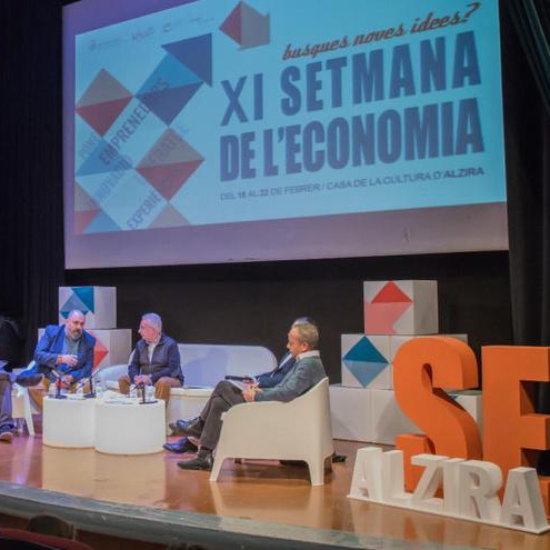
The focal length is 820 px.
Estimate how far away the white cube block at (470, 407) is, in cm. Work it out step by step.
Opposite edges: (449, 393), (481, 431)
Physical span ≈ 29.2 cm
Span in pixels = √((481 - 449)² + (431 - 393)²) = 50 px
Depth = focal length · physical span / span in pixels = 820 · 29.2 / 50 = 478.9 cm
